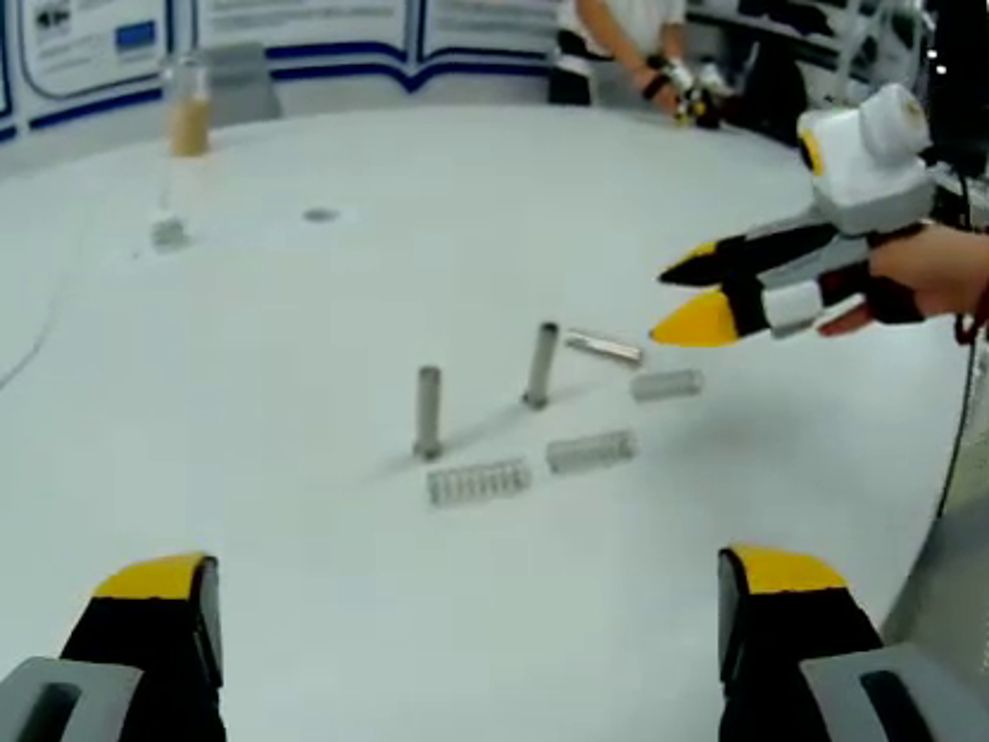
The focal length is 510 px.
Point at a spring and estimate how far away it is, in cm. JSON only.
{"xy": [486, 481], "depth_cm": 25.9}
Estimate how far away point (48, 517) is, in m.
0.197
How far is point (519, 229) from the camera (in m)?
0.540
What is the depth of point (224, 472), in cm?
24.9
